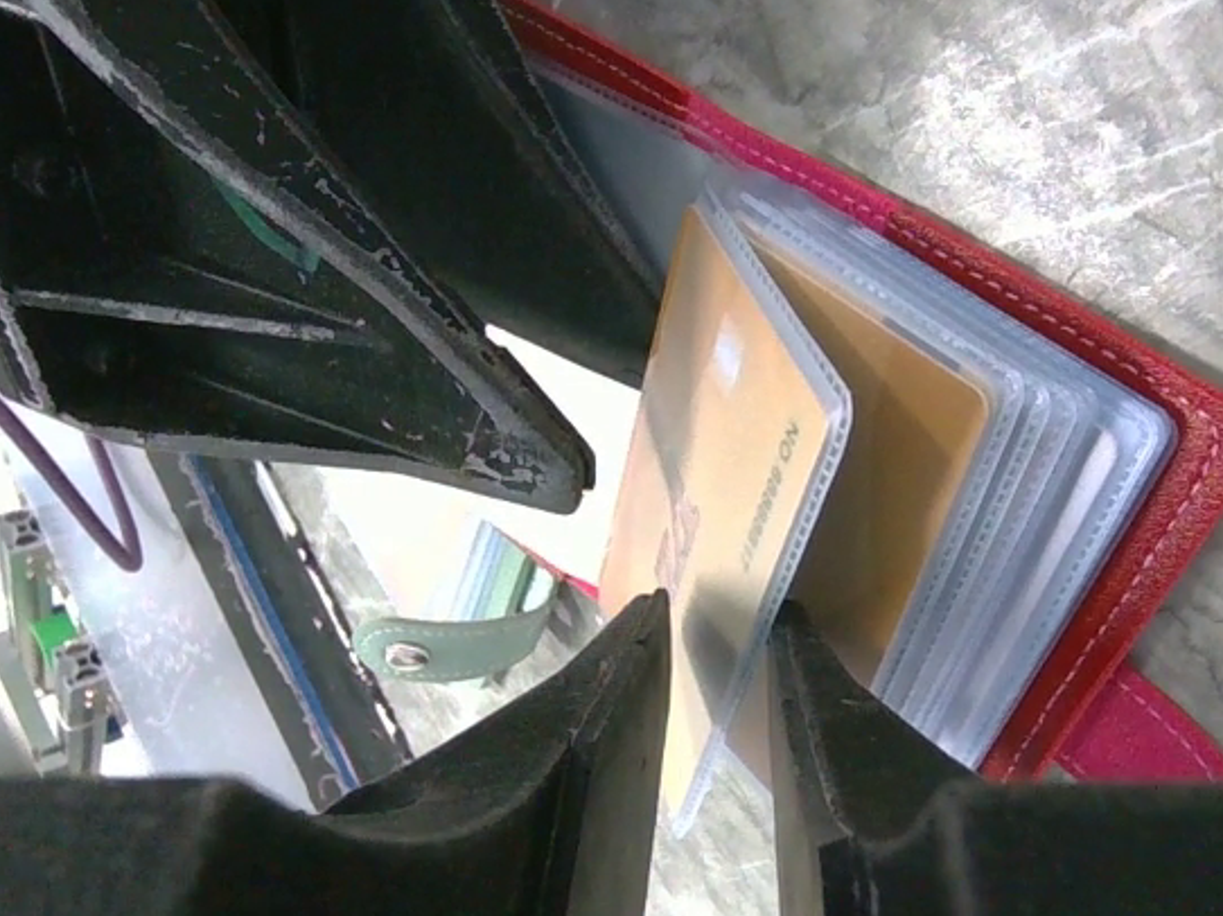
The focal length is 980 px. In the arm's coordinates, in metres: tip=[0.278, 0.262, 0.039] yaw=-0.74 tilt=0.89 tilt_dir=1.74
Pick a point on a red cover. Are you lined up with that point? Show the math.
Red cover: pixel (1097, 725)
Spot straight below the gripper: (715, 619)
Gap right in the image ≈ 0.051 m
Gap up in the image ≈ -0.007 m
Image right, in the arm's axes = (cos(yaw), sin(yaw)) = (cos(-0.74), sin(-0.74)) = (0.738, -0.674)
Image up, in the arm's axes = (-sin(yaw), cos(yaw)) = (0.674, 0.738)
Move = gap right × image right + gap up × image up = 0.051 × (0.738, -0.674) + (-0.007) × (0.674, 0.738) = (0.033, -0.040) m
Goal = tip + move = (0.278, 0.262) + (0.033, -0.040) = (0.311, 0.222) m
Length of the move = √(0.033² + (-0.040)²) = 0.052 m
Lined up (within 0.02 m)? 0.052 ≥ 0.02, so no
